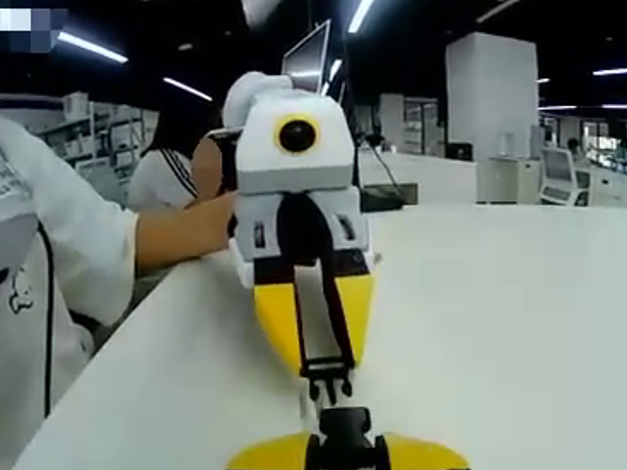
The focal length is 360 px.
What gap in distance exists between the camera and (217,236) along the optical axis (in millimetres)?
412

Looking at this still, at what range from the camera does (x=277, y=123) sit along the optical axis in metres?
0.234

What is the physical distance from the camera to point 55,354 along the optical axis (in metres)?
0.244

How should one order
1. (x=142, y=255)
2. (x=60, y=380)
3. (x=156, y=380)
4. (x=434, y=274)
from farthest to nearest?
(x=142, y=255)
(x=434, y=274)
(x=60, y=380)
(x=156, y=380)

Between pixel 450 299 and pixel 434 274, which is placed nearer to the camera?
pixel 450 299

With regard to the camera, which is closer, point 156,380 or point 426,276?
point 156,380

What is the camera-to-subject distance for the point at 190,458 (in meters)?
0.129

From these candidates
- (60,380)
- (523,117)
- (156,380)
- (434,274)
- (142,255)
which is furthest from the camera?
(523,117)

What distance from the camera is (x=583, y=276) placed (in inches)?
11.25

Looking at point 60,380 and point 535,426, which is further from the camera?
point 60,380

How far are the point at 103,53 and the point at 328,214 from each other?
5399 mm

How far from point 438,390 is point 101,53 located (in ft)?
18.193

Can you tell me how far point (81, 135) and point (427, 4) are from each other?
17.603 feet

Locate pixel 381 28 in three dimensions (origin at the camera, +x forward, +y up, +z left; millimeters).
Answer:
(4715, 3146, -928)

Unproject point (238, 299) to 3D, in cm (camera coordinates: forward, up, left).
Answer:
(29.8, -5.4, 6.4)

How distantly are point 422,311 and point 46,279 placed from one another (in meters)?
0.331

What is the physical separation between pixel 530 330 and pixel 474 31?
220.05 inches

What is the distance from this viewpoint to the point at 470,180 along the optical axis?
2.117 m

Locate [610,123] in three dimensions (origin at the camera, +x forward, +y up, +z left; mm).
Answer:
(4026, 1960, -4529)

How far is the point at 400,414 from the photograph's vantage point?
5.86 inches

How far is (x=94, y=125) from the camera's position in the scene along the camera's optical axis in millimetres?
4836

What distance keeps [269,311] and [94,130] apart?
6103 mm

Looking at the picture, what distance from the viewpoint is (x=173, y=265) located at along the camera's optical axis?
41.6 centimetres
